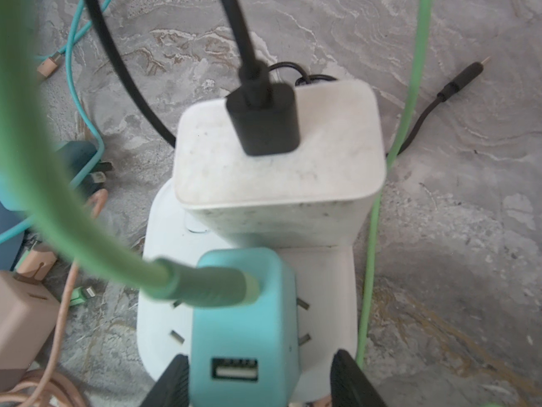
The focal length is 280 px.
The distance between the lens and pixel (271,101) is 0.059 m.
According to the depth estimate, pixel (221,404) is 0.068 m from the camera.
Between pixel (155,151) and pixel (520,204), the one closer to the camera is pixel (520,204).
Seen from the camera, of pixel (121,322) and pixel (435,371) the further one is pixel (121,322).
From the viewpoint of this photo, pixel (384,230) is 0.148 m away.
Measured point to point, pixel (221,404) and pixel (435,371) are 0.105 m apart.
